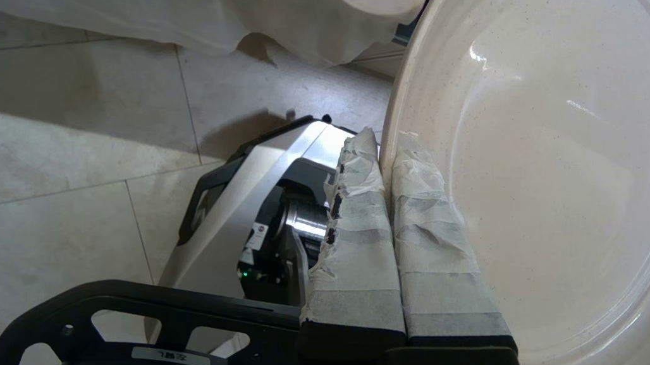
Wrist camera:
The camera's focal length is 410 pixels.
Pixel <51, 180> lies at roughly 94.1 centimeters from the camera.
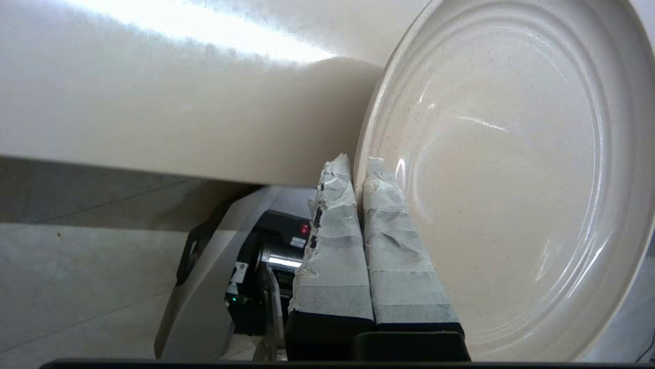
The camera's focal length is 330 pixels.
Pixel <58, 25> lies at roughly 16.7 centimeters from the camera.
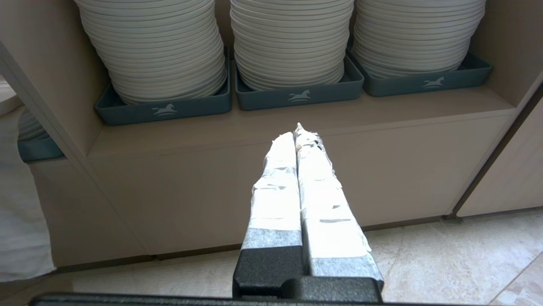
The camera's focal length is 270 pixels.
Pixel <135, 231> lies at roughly 61.4 centimeters from the camera.
